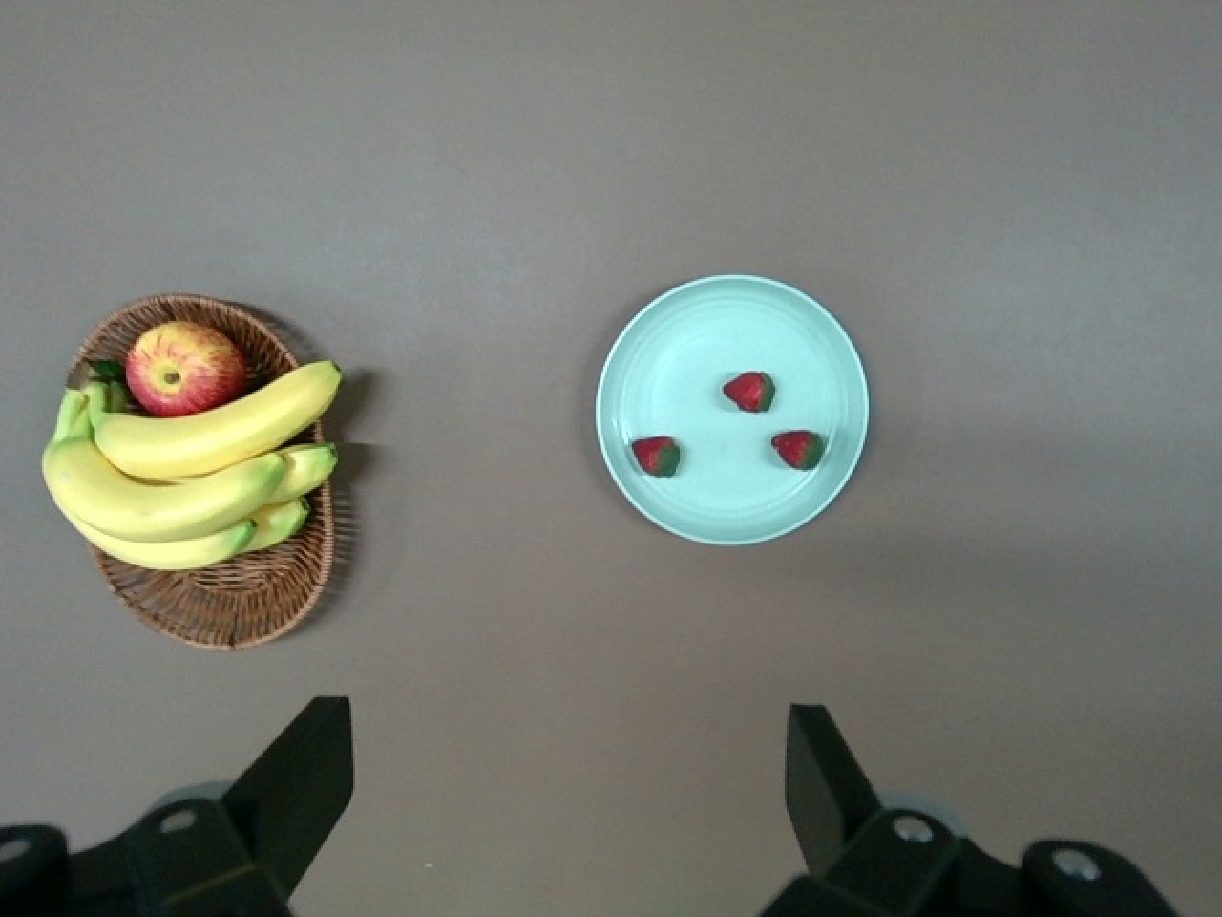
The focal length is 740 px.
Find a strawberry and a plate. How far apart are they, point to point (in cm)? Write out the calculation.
Strawberry: pixel (753, 390), depth ~ 53.3 cm
Plate: pixel (722, 325), depth ~ 55.2 cm
Difference in the image plane ~ 5.4 cm
Depth difference = 55.2 - 53.3 = 1.9 cm
Total distance = sqrt(difference in the image plane**2 + depth difference**2) = sqrt(5.4**2 + 1.9**2) = 5.7 cm
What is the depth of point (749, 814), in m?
0.623
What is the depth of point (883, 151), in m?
0.530
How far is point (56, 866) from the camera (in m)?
0.097
